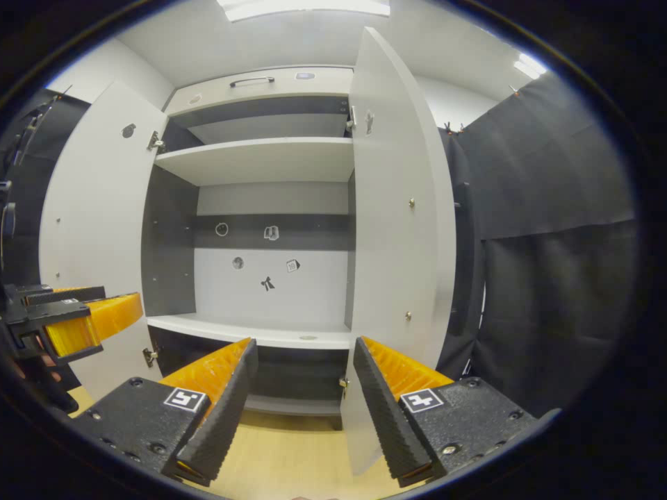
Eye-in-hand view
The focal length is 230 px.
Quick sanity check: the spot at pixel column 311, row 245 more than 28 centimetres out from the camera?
yes
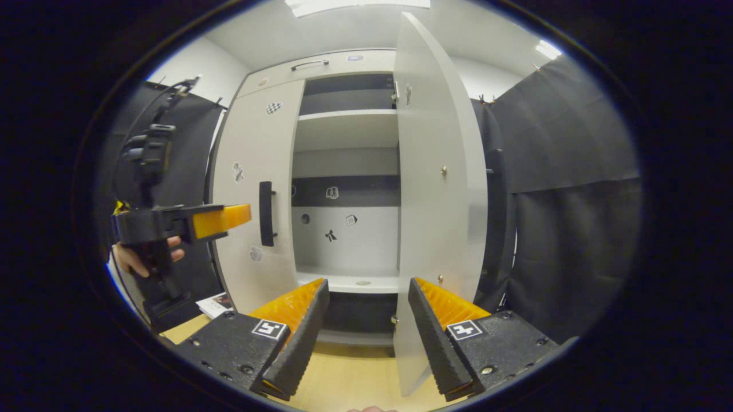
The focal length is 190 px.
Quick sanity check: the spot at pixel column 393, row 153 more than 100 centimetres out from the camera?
no
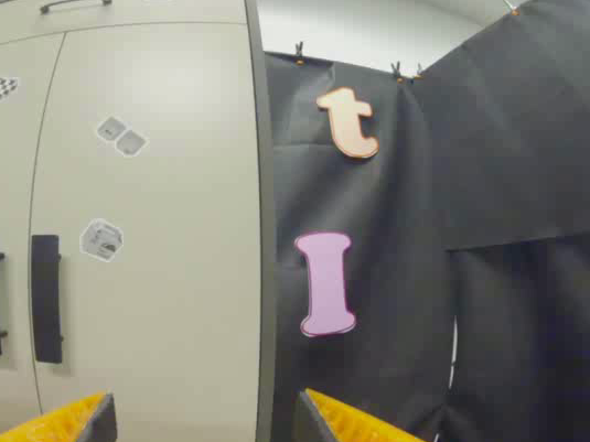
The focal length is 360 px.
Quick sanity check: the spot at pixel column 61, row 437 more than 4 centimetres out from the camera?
yes
